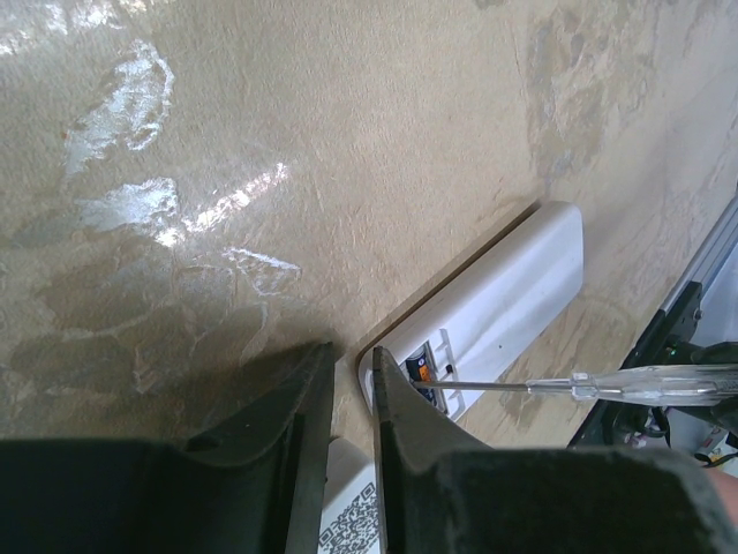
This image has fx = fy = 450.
For the next grasp on the screwdriver, shift left or shift right? Answer in a sentence.
=> To center on the screwdriver, the arm must translate right.
Is the QR label positioned less than 2.7 cm from the arm's fingertips?
=> no
what depth is the screwdriver at
Answer in a sentence.
=> The screwdriver sits 15.2 cm from the camera.
